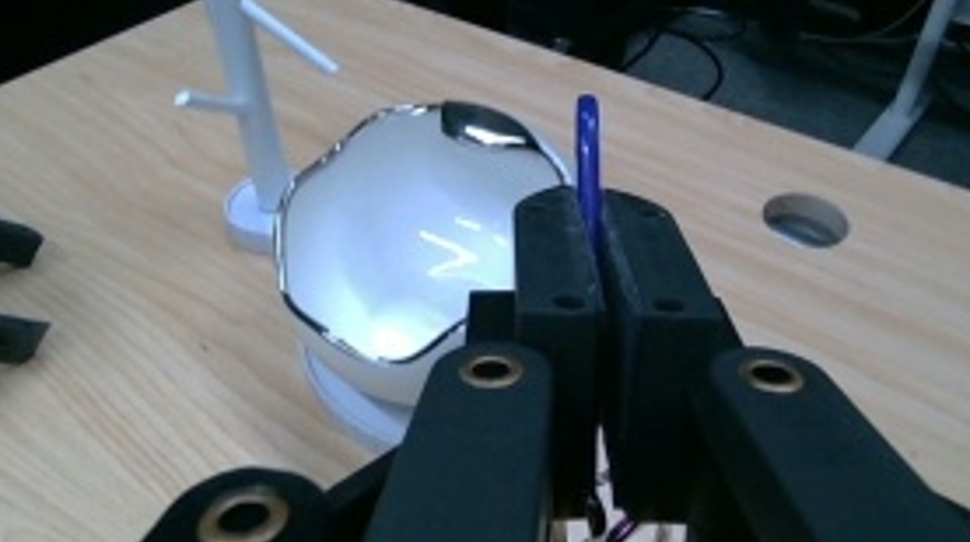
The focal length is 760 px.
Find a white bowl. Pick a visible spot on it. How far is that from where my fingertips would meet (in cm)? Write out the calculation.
Where the fingertips would meet: at (584, 271), depth ≈ 11.2 cm
White bowl: at (351, 295), depth ≈ 29.9 cm
Forward = object depth − fingertip depth = 29.9 − 11.2 = 18.7 cm
Right of the fingertips ≈ -7.6 cm
Down from the fingertips ≈ 2.1 cm
Straight-line distance = √(forward² + right² + down²) = √(18.7² + (-7.6)² + 2.1²) = 20.3 cm
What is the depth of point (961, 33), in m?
1.89
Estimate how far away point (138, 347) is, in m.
0.38
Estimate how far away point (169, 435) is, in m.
0.34
